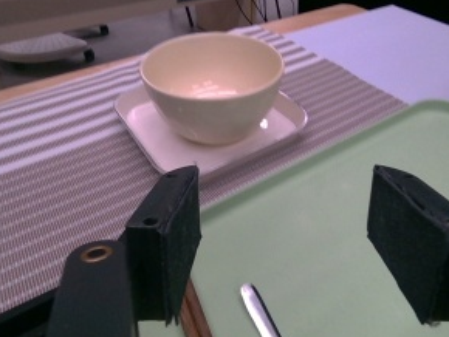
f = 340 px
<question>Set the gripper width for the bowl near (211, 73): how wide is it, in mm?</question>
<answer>101 mm</answer>
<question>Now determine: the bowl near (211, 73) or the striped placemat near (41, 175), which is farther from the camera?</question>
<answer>the bowl</answer>
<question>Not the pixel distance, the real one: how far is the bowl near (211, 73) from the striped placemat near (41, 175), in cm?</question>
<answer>17.8 cm</answer>
